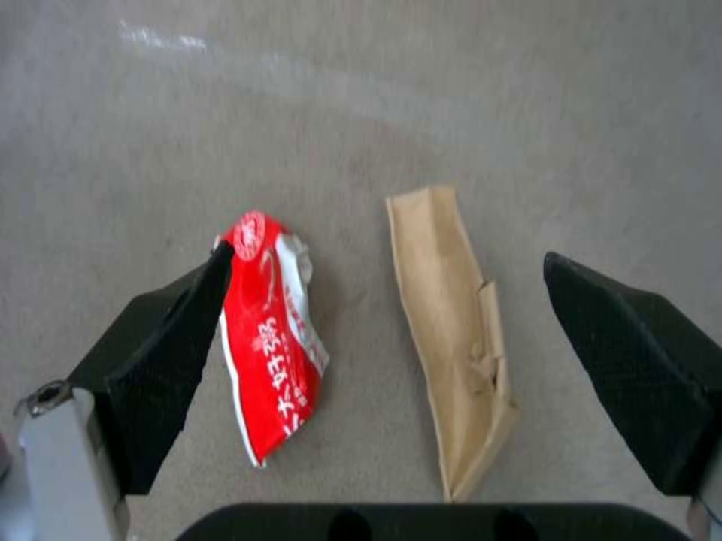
the tan paper bag aperture needed (cm)	6.9
depth reading for the tan paper bag (cm)	30.8
